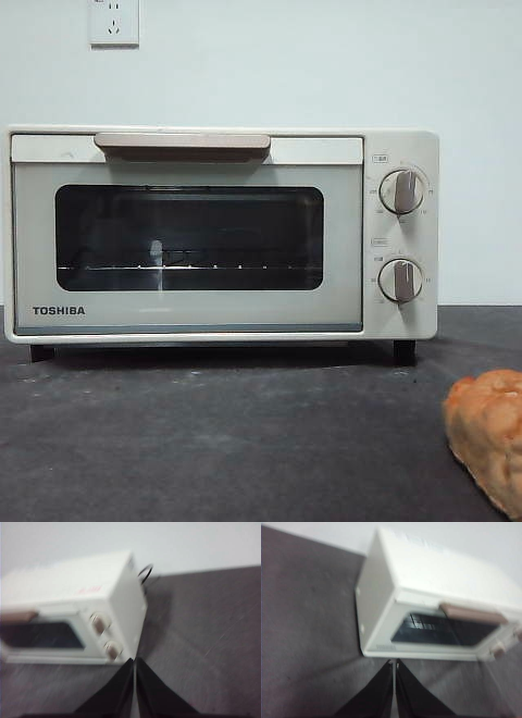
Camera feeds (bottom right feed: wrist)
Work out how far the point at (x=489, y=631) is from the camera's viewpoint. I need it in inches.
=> 16.0 inches
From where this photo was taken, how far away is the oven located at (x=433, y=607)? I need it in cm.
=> 29.6 centimeters
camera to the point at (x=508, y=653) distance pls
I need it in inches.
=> 24.7 inches
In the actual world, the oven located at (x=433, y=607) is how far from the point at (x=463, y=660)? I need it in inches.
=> 11.0 inches
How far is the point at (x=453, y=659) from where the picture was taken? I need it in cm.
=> 49.4 centimeters
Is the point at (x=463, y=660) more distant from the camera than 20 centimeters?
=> Yes
